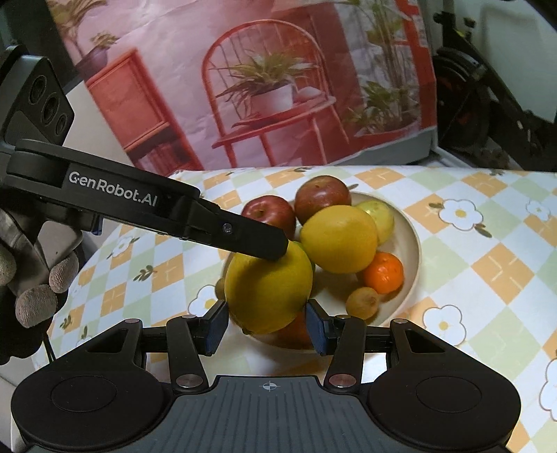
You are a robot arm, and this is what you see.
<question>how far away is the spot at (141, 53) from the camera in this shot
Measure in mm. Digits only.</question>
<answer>569</answer>
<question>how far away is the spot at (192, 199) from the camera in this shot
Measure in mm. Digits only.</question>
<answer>90</answer>
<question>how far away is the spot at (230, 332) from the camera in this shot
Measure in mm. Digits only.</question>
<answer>243</answer>
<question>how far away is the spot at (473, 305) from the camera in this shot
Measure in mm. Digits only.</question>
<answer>164</answer>
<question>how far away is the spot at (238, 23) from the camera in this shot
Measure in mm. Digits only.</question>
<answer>582</answer>
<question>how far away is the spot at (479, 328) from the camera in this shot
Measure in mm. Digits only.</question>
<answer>148</answer>
